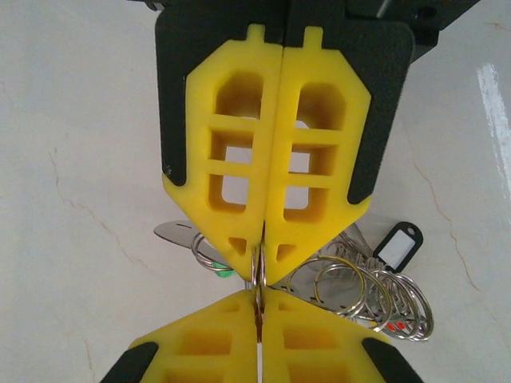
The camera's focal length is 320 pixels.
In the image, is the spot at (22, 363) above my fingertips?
No.
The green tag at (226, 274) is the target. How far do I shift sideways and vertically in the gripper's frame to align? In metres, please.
The alignment correction needed for the green tag at (226, 274) in the gripper frame is 0.028 m left and 0.112 m down.
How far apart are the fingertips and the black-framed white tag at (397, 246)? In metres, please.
The black-framed white tag at (397, 246) is 0.171 m away.
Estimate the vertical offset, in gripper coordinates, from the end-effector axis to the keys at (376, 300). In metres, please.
The gripper's vertical error to the keys at (376, 300), expressed in its own frame, is 0.077 m down.
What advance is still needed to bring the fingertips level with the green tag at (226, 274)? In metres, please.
0.146 m.
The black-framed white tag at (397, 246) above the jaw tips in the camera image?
Yes.
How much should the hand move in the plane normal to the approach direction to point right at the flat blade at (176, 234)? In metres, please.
The sideways and vertical offset from the gripper's axis to the flat blade at (176, 234) is 0.079 m left and 0.097 m down.
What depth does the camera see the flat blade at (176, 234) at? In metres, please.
Close to 0.304 m.
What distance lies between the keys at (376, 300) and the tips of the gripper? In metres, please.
I'd put it at 0.134 m.
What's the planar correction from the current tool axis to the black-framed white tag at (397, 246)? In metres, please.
The alignment correction needed for the black-framed white tag at (397, 246) in gripper coordinates is 0.101 m right and 0.065 m down.
